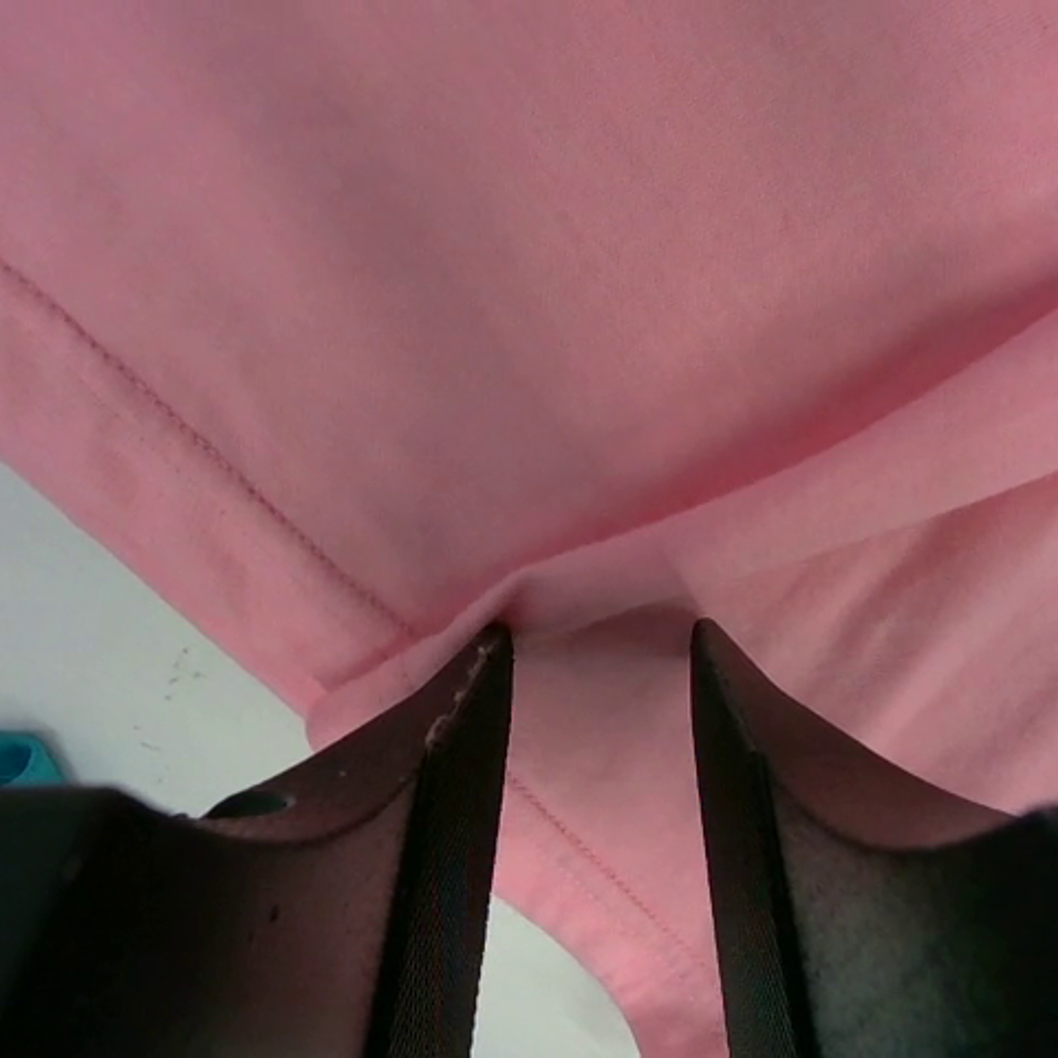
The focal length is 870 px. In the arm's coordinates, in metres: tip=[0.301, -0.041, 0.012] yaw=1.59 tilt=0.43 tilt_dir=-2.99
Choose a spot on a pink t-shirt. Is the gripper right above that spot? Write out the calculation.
Pink t-shirt: pixel (858, 329)
Spot straight below the gripper: (594, 630)
Offset right in the picture: about 0.039 m
Offset up in the picture: about 0.053 m
Picture right, in the arm's axes = (cos(yaw), sin(yaw)) = (cos(1.59), sin(1.59)) = (-0.019, 1.000)
Picture up, in the arm's axes = (-sin(yaw), cos(yaw)) = (-1.000, -0.019)
Move = offset right * picture right + offset up * picture up = 0.039 * (-0.019, 1.000) + 0.053 * (-1.000, -0.019) = (-0.054, 0.038) m
New position = tip + move = (0.301, -0.041) + (-0.054, 0.038) = (0.247, -0.003) m
Distance to move = sqrt((-0.054)^2 + 0.038^2) = 0.066 m
Lined up (within 0.02 m)? 0.066 >= 0.02, so no
